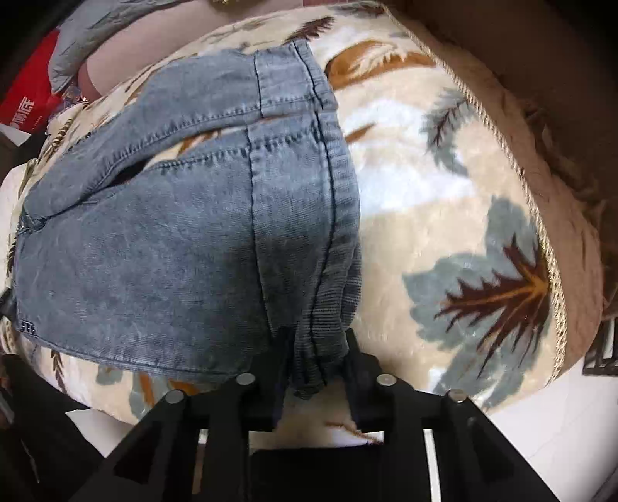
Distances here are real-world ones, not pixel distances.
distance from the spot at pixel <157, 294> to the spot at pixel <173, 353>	3.5 cm
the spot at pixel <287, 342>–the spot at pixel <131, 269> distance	10.7 cm
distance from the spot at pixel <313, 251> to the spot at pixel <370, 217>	3.9 cm
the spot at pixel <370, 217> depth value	12.6 cm
